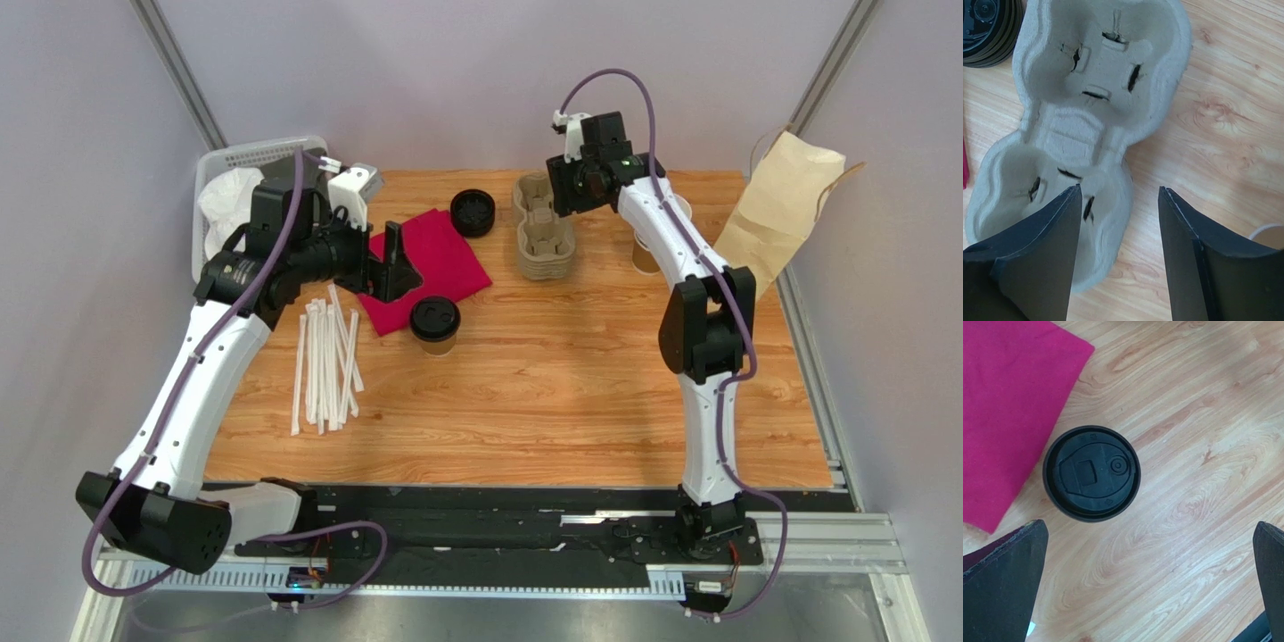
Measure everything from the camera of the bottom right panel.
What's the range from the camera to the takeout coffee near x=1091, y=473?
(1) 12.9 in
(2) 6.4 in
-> (1)
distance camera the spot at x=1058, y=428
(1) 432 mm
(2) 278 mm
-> (1)
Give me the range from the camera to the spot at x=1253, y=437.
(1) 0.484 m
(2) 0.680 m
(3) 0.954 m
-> (1)
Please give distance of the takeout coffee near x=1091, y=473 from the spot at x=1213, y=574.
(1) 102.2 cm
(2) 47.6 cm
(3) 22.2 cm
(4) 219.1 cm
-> (3)
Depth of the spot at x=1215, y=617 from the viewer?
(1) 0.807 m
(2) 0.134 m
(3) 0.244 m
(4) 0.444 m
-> (4)
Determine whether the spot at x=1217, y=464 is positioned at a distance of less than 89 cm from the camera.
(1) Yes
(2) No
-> (1)
